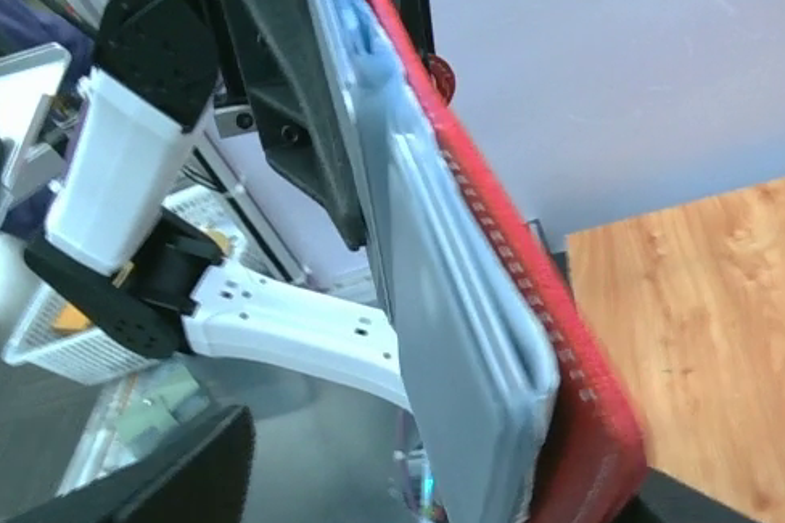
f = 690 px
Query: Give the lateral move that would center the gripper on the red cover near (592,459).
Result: Probably 1.0in to the right.
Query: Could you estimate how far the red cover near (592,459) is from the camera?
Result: 3.4in from the camera.
